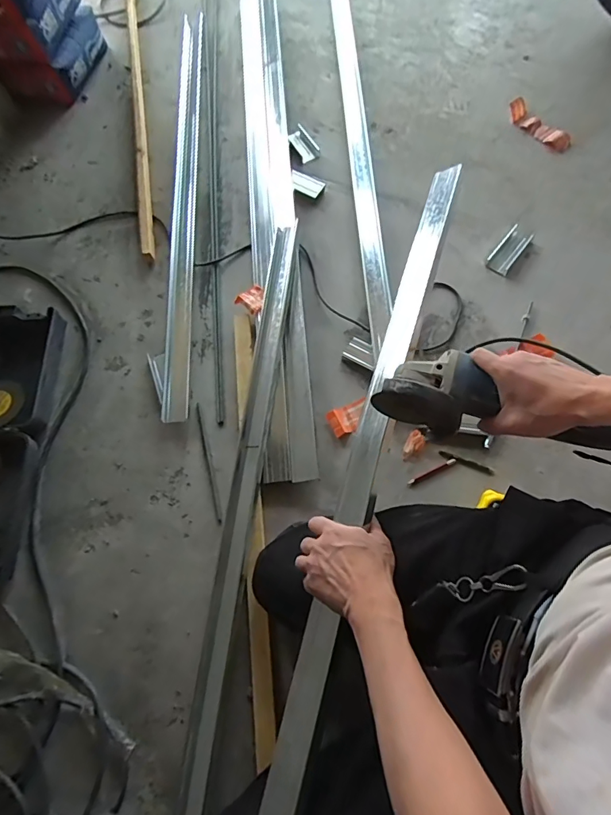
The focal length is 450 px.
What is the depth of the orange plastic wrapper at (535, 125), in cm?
108.6
